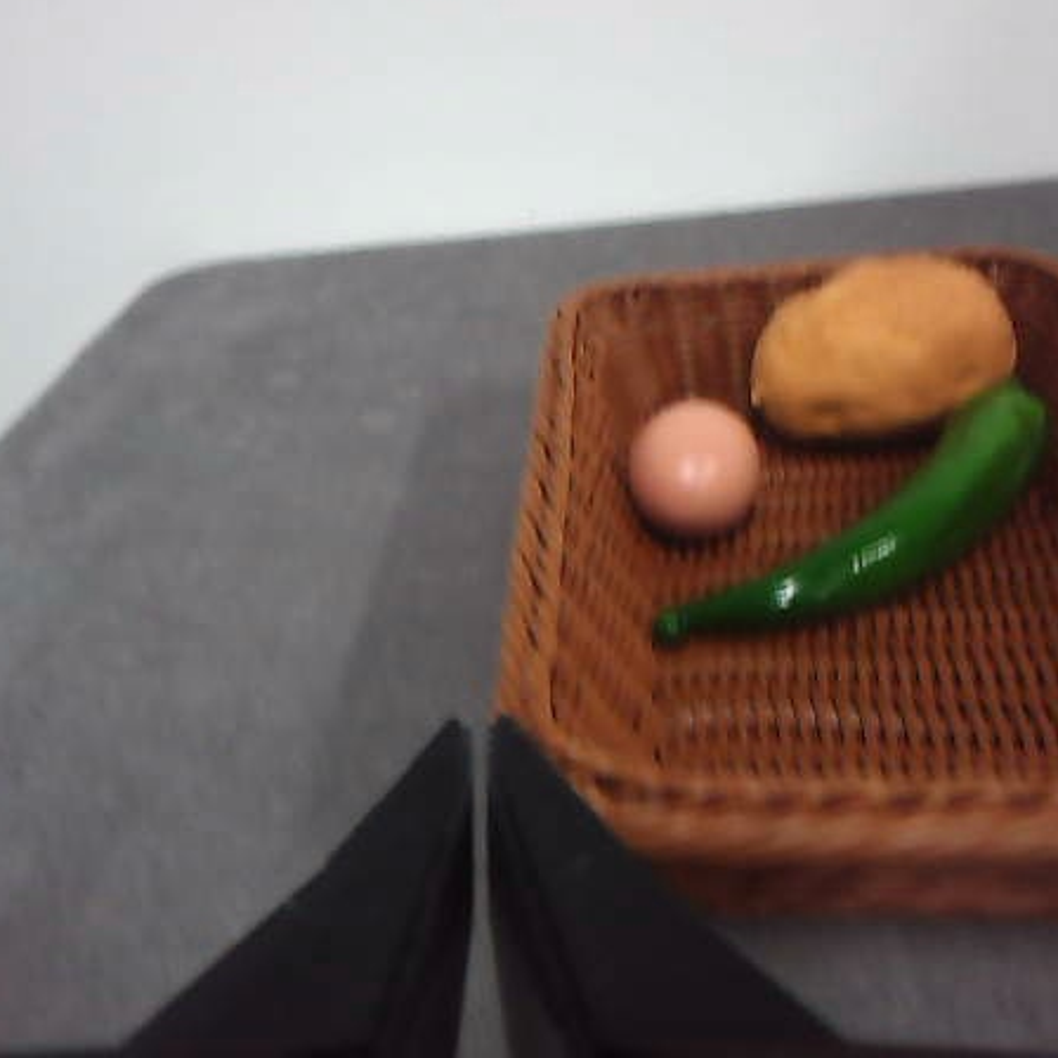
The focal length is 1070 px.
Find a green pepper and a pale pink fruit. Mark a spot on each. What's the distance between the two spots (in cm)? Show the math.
Green pepper: pixel (889, 534), depth ≈ 31.0 cm
Pale pink fruit: pixel (697, 464), depth ≈ 33.9 cm
Gap in the image plane ≈ 5.3 cm
Depth gap = 33.9 − 31.0 = 2.9 cm
Distance = √(gap in the image plane² + depth gap²) = √(5.3² + 2.9²) = 6.0 cm
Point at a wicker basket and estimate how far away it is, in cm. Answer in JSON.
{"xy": [586, 707], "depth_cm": 25.1}
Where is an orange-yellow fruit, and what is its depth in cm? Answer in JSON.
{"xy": [882, 348], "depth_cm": 36.1}
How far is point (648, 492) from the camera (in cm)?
34.1
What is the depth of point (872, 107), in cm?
68.0
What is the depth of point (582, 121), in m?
0.69
